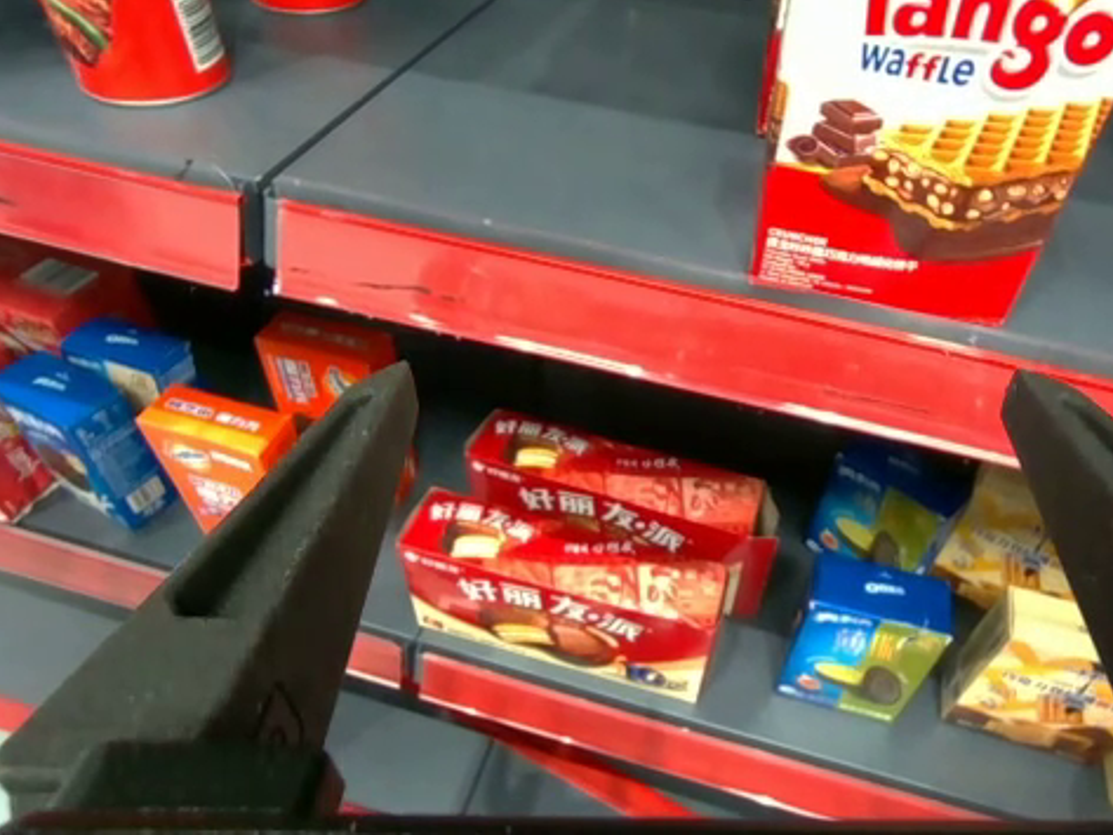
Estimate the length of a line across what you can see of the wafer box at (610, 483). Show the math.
True size ≈ 25.9 cm
Opposite edges: (482, 423), (772, 559)
Size in pixels = sqrt((772 - 482)^2 + (559 - 423)^2) = 320 px
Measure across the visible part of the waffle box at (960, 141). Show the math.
True size ≈ 9.7 cm
Opposite edges: (784, 119), (1085, 157)
Size in pixels = sqrt((1085 - 784)^2 + (157 - 119)^2) = 303 px
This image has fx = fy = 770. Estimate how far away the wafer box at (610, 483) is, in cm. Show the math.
Depth = focal length * true size / size in pixels = 770 * 25.9 / 320 = 62.3 cm
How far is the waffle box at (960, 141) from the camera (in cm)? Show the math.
Depth = focal length * true size / size in pixels = 770 * 9.7 / 303 = 24.7 cm
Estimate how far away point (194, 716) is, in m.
0.065
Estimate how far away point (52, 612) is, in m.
0.945
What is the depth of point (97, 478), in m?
0.606
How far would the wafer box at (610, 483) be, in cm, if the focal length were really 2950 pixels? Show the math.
Depth = focal length * true size / size in pixels = 2950 * 25.9 / 320 = 238.8 cm
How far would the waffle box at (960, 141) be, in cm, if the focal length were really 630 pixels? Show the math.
Depth = focal length * true size / size in pixels = 630 * 9.7 / 303 = 20.2 cm
